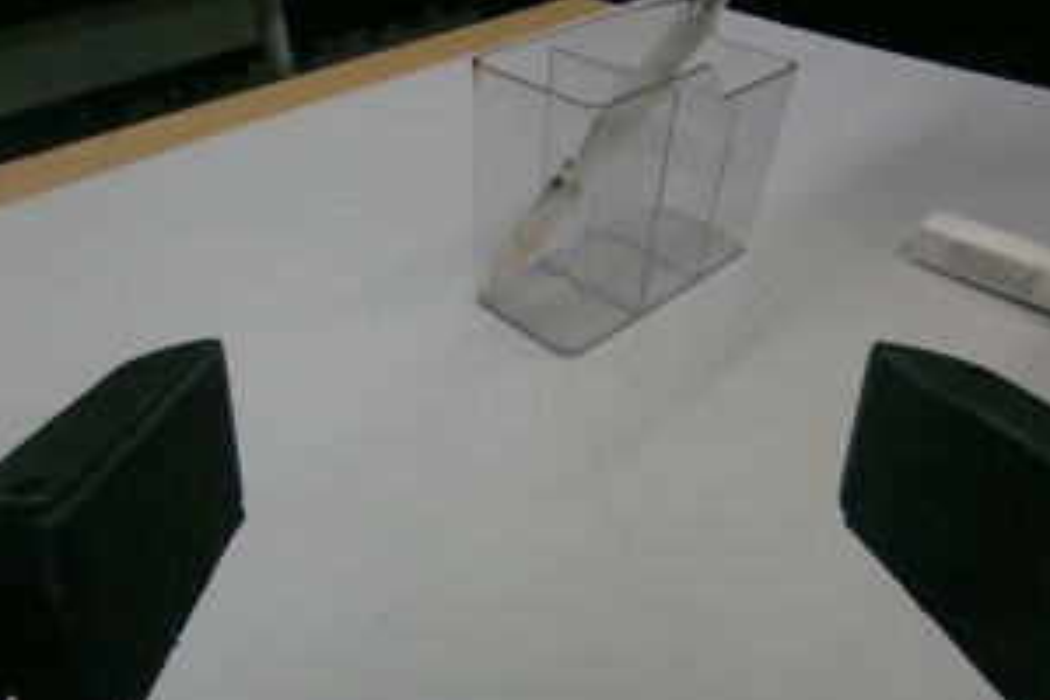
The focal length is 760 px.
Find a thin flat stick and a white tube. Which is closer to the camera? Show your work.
Thin flat stick: at (586, 162), depth ~ 25.7 cm
White tube: at (1030, 271), depth ~ 32.2 cm
Comparison: 25.7 < 32.2
Answer: thin flat stick
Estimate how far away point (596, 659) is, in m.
0.213
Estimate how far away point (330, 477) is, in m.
0.264
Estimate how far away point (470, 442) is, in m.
0.275
